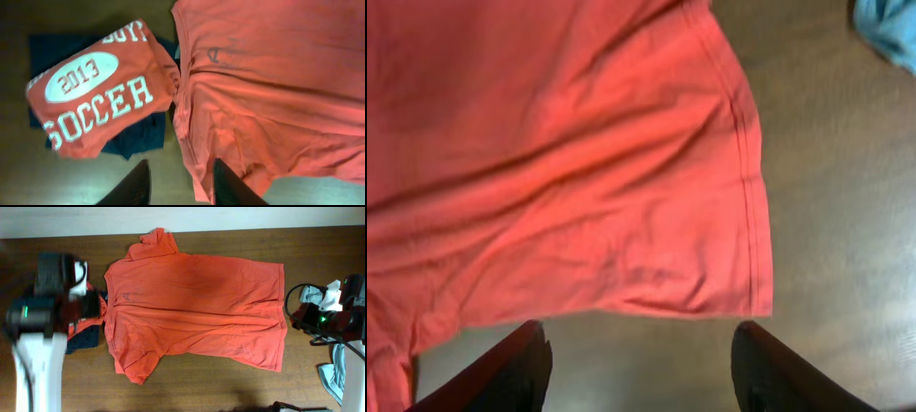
The off-center distance of the dark navy shirt near (143, 134) from the gripper centerline is 73 millimetres to the left.
The gripper's remaining advance to be level with the dark navy shirt near (143, 134) is 208 millimetres.
To line up with the folded orange-red shirt near (97, 97), the gripper must shift left.
Moving straight along its axis, the tool tip reaches the level of the folded orange-red shirt near (97, 97) after 217 millimetres.
